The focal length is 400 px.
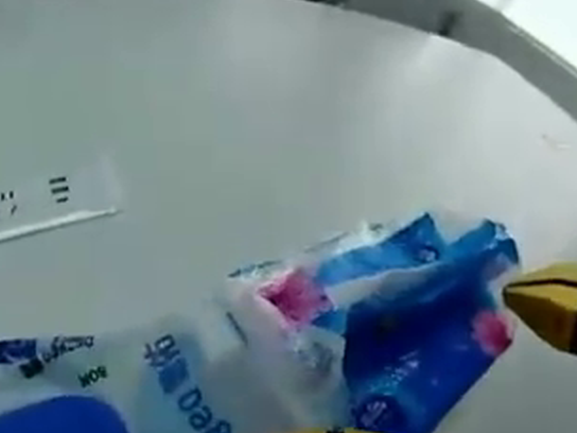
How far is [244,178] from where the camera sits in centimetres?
31.4

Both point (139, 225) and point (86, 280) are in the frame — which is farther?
point (139, 225)

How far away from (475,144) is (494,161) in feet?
0.123

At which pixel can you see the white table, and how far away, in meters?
(235,121), 0.370 meters

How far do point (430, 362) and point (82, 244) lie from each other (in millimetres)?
207

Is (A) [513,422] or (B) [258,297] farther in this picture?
(A) [513,422]

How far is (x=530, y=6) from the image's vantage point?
5.700 feet

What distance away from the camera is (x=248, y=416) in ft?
0.524

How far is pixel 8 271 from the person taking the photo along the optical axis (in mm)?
197

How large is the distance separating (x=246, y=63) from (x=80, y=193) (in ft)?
0.977

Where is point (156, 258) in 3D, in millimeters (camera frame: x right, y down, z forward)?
(-82, 24, 237)

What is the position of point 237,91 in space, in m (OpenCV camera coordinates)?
(-0.057, -0.133, 0.416)

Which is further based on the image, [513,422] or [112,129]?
[112,129]

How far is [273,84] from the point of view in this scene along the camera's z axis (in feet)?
1.480

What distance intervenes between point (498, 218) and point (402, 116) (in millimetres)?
188

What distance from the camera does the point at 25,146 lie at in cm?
27.1

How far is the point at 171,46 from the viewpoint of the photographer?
1.513 feet

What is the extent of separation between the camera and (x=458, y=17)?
2093 millimetres
